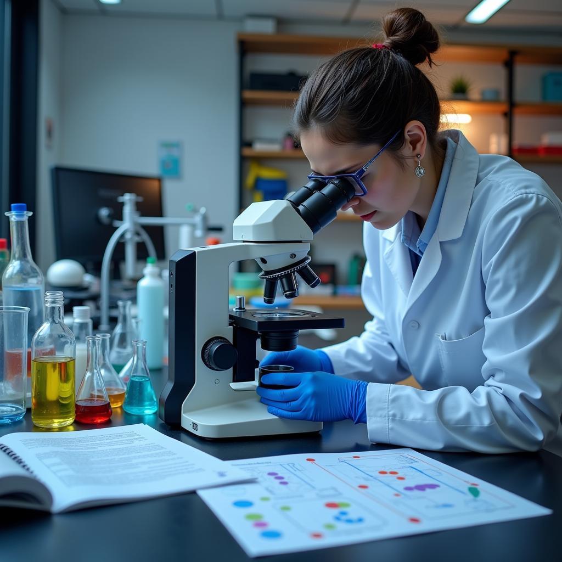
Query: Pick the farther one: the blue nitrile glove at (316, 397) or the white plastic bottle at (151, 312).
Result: the white plastic bottle
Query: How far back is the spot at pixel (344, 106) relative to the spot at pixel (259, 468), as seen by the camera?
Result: 0.27 m
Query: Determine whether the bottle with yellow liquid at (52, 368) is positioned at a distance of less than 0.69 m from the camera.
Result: no
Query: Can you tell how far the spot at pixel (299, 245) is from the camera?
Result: 1.44 m
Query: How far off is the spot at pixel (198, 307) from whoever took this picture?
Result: 1.44 m
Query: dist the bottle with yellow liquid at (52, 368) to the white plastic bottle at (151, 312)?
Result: 0.42 m
